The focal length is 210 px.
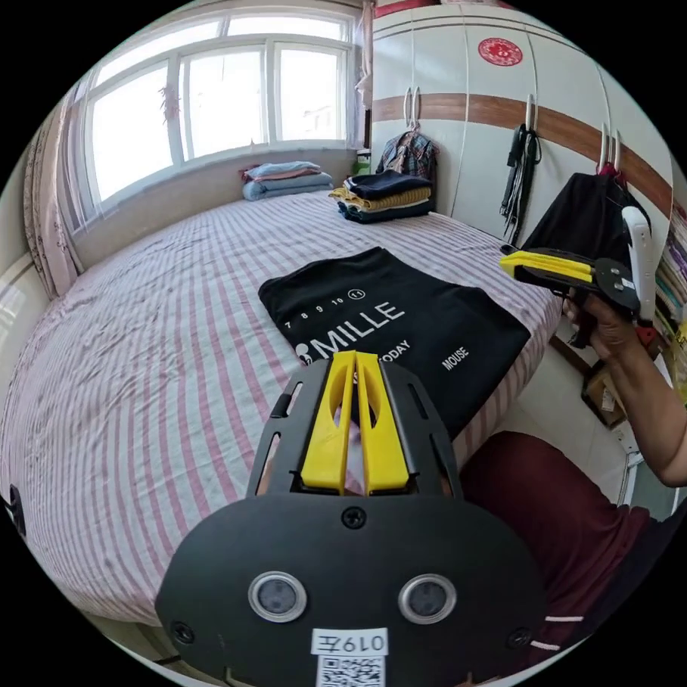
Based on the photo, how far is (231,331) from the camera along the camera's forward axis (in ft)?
1.099

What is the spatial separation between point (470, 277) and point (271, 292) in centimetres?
44.2

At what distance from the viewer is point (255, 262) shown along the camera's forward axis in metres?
0.524

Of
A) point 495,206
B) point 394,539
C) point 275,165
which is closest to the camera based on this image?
point 394,539

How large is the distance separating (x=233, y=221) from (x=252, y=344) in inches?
37.65

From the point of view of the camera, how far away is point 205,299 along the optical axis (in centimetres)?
41.5

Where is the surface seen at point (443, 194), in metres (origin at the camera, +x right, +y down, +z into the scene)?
(0.774, -1.175, 1.322)

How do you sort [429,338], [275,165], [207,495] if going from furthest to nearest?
[275,165] → [429,338] → [207,495]

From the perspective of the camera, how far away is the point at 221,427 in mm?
219

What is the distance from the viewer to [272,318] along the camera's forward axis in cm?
34.7

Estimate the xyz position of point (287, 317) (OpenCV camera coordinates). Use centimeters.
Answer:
(-8.9, -4.2, 33.0)

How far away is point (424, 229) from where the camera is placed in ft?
2.190

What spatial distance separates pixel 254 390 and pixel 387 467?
0.761 ft

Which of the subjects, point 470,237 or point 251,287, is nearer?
point 251,287

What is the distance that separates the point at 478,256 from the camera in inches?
20.62

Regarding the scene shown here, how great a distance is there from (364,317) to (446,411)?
0.183 meters

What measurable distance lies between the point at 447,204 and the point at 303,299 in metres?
1.666

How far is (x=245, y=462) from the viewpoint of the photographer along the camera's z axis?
0.189m

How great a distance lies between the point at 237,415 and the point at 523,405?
4.096ft

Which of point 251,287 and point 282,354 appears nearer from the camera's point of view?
point 282,354

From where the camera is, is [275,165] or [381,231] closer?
[381,231]

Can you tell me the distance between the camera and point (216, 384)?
0.865 feet

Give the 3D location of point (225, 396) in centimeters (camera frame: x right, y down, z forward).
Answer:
(-15.5, 6.8, 24.9)
